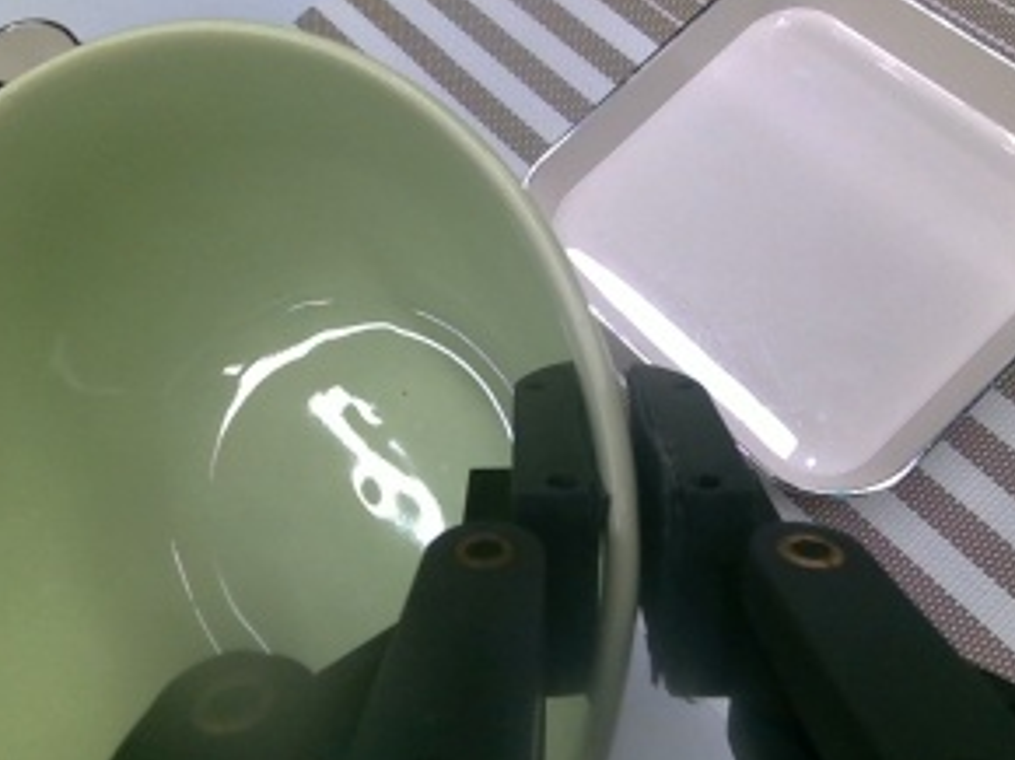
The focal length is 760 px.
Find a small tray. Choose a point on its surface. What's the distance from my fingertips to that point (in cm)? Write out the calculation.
Where the fingertips would meet: at (598, 423), depth ≈ 11.2 cm
Small tray: at (834, 197), depth ≈ 25.5 cm
Ahead = object depth - fingertip depth = 25.5 - 11.2 = 14.3 cm
Right of the fingertips ≈ 9.1 cm
Down from the fingertips ≈ -6.7 cm
Distance = √(ahead² + right² + down²) = √(14.3² + 9.1² + (-6.7)²) = 18.2 cm
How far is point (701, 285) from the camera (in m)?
0.26
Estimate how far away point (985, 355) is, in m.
0.23
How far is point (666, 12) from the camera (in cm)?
28.9
